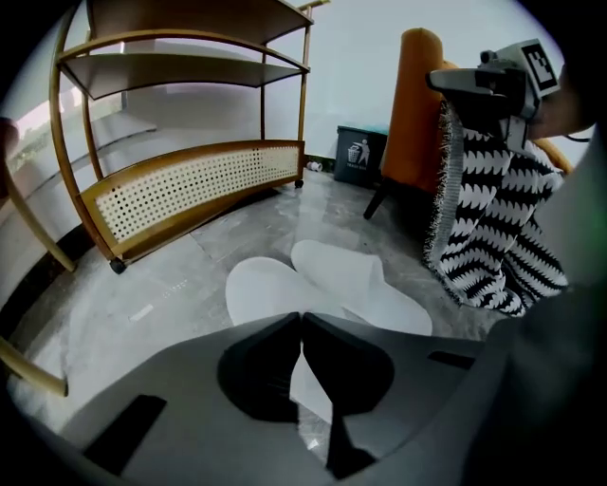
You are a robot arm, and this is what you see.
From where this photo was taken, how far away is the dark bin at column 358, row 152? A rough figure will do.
640 mm
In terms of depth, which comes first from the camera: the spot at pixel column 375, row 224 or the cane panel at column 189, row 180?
The cane panel at column 189, row 180
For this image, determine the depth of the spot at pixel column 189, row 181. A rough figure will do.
254 mm
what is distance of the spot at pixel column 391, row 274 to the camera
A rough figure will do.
264 mm
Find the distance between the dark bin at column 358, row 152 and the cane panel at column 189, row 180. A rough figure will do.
741 mm
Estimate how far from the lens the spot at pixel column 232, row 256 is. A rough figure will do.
270 mm
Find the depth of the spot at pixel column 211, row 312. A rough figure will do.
179 mm
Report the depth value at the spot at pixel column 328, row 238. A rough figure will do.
339 mm
